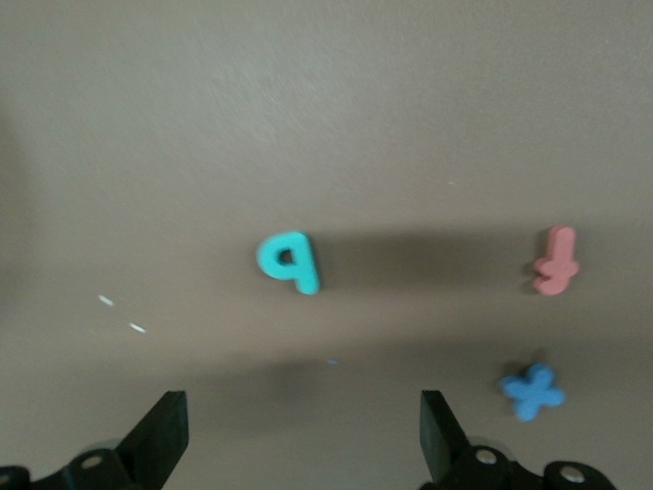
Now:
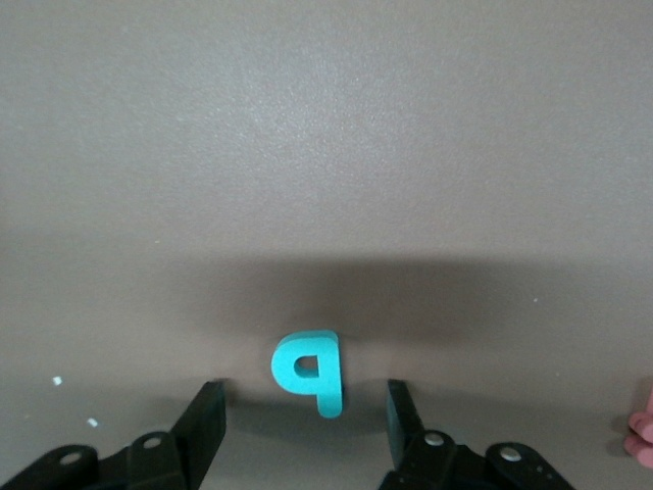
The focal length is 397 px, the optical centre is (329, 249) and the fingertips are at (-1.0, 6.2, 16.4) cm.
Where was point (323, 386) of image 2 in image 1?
[301, 271]
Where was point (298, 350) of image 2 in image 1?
[277, 246]
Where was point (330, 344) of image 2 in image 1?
[302, 239]
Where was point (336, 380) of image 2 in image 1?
[311, 265]
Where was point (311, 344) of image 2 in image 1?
[287, 240]
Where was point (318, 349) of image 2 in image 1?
[294, 244]
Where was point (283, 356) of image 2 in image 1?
[266, 251]
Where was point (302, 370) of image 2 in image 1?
[282, 260]
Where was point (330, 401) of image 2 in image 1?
[308, 283]
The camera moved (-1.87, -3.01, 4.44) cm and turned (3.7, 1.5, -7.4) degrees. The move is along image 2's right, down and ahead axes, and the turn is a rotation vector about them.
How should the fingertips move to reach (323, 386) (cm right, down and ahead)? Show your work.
In image 1: (301, 271)
Lens distortion: small
With the camera's turn undone = (301, 271) rotated by (-3.7, -1.5, 7.4) degrees = (286, 292)
Parallax in y = 292 − 386 = -94 px
Pixels from centre = 292 − 249 = 43 px
Depth = (focal length × move down − pixels from centre × move ahead) / parallax = (397 × (-3.01) − 43 × 4.44) / (-94) = (-1194.97 − 190.92) / (-94) = -1385.89 / (-94) = 14.7 cm
Right of the camera = (x − centre x) × depth / focal length = (323 − 329) × 14.7 / 397 = -0.2 cm
Down from the camera = (y − centre y) × depth / focal length = (386 − 249) × 14.7 / 397 = 5.1 cm
Offset = (right, down, depth) − fingertips = (-0.2, 5.1, 14.7) − (-1.0, 6.2, 16.4) = (0.8, -1.1, -1.7) cm
Between the fingers? maybe
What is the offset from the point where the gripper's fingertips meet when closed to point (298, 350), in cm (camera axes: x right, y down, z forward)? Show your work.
In image 1: (277, 246)
Lens distortion: small
With the camera's turn undone = (277, 246) rotated by (-3.7, -1.5, 7.4) degrees = (266, 264)
Parallax in y = 264 − 350 = -86 px
Pixels from centre = 264 − 249 = 15 px
Depth = (focal length × move down − pixels from centre × move ahead) / parallax = (397 × (-3.01) − 15 × 4.44) / (-86) = (-1194.97 − 66.6) / (-86) = -1261.57 / (-86) = 14.7 cm
Right of the camera = (x − centre x) × depth / focal length = (298 − 329) × 14.7 / 397 = -1.1 cm
Down from the camera = (y − centre y) × depth / focal length = (350 − 249) × 14.7 / 397 = 3.7 cm
Offset = (right, down, depth) − fingertips = (-1.1, 3.7, 14.7) − (-1.0, 6.2, 16.4) = (-0.1, -2.5, -1.7) cm
Between the fingers? no
